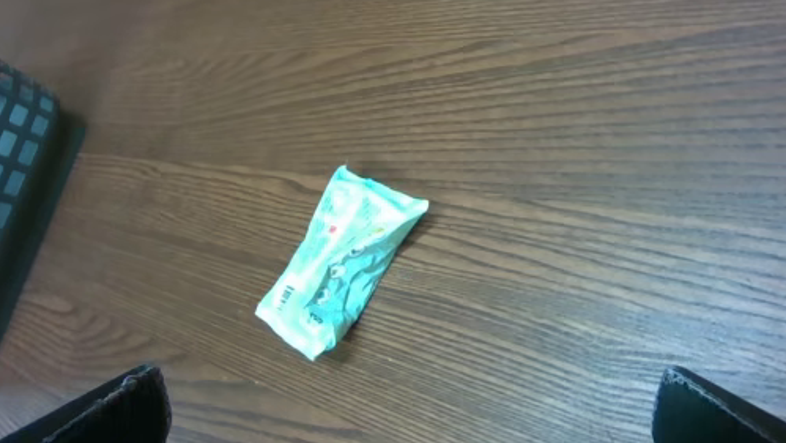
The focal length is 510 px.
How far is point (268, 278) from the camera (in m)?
0.399
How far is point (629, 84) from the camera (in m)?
0.313
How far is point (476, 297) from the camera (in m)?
0.313
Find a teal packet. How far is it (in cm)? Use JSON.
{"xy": [366, 218], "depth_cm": 33.3}
